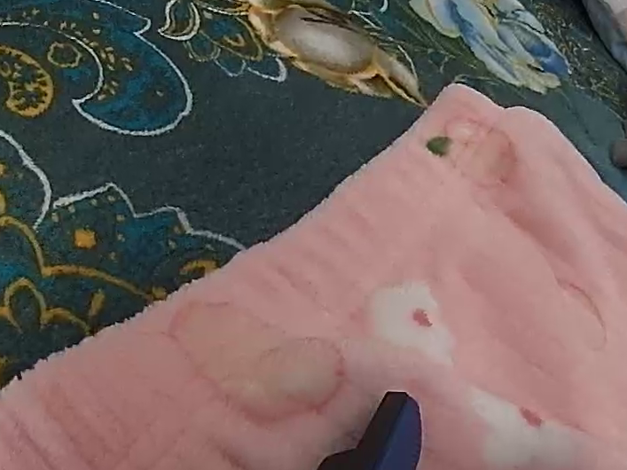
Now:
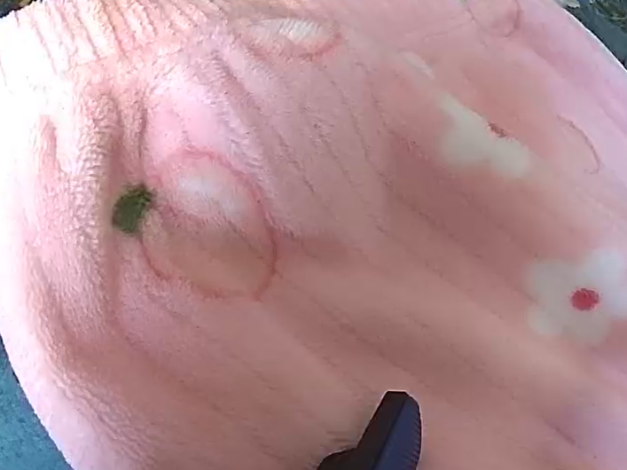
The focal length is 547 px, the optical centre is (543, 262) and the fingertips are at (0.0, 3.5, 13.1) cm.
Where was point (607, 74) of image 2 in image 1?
[606, 213]
